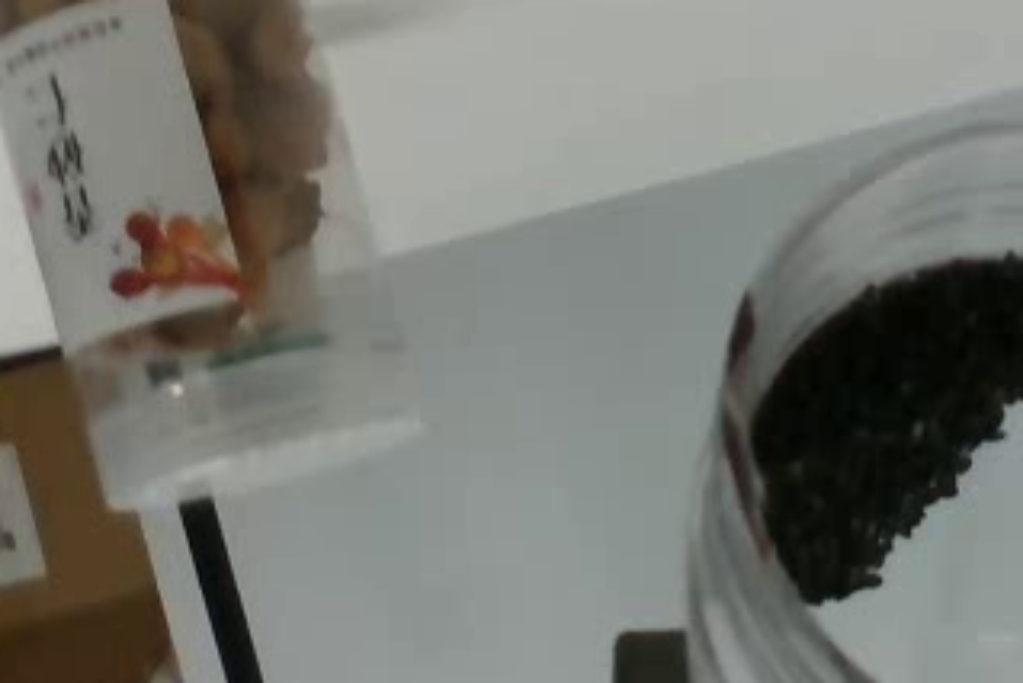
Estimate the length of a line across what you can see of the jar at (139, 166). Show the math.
Actual size ≈ 6.2 cm
Edges: (25, 197), (337, 113)
Size in pixels = √((337 - 25)² + (197 - 113)²) = 323 px
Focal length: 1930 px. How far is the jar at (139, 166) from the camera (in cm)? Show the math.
Distance = focal length × actual size / size in pixels = 1930 × 6.2 / 323 = 37.0 cm
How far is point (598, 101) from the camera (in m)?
0.68
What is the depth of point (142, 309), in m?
0.36
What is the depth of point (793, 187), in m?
1.02
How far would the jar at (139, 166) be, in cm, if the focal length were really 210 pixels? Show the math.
Distance = focal length × actual size / size in pixels = 210 × 6.2 / 323 = 4.0 cm
